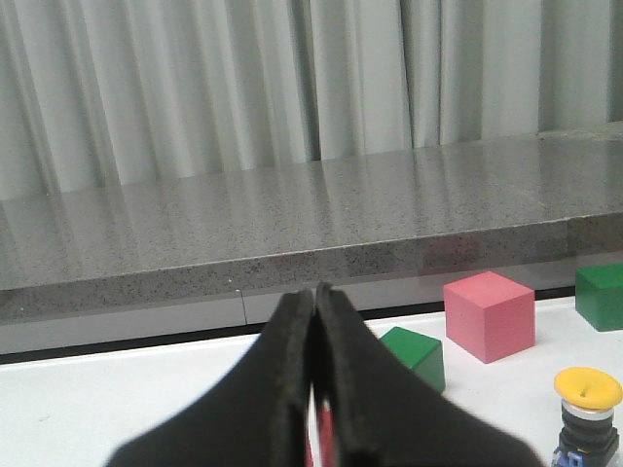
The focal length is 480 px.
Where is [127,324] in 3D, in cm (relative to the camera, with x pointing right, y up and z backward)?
(-22.1, -13.4, -57.2)

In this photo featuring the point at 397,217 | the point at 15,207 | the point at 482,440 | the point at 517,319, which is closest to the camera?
the point at 482,440

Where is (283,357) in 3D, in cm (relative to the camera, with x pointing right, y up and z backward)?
(-0.5, -2.6, -8.5)

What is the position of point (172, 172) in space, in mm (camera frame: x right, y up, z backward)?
(-349, 98, -1198)

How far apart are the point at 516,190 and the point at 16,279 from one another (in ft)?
2.151

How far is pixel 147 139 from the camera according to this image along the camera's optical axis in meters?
1.190

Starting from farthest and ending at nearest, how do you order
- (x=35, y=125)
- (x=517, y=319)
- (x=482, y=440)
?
(x=35, y=125), (x=517, y=319), (x=482, y=440)

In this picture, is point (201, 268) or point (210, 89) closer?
point (201, 268)

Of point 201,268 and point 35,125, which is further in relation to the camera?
point 35,125

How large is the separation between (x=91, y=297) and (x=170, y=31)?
72.4cm

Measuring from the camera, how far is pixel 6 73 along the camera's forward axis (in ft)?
3.701

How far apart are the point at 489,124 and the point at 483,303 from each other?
0.837 meters

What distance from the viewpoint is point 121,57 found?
111.9 centimetres

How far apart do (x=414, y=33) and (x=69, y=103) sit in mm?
824

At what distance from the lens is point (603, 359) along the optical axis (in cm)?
43.9

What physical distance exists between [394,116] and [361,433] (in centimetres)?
111.0

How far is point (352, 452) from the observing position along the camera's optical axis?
0.194 feet

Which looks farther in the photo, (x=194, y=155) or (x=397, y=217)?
(x=194, y=155)

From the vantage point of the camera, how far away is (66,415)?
46.7cm

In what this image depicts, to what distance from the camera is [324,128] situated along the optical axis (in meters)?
1.136

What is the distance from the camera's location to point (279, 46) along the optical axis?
1090mm

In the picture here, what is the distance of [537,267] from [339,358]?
525 mm

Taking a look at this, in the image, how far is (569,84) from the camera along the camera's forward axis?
3.770 feet
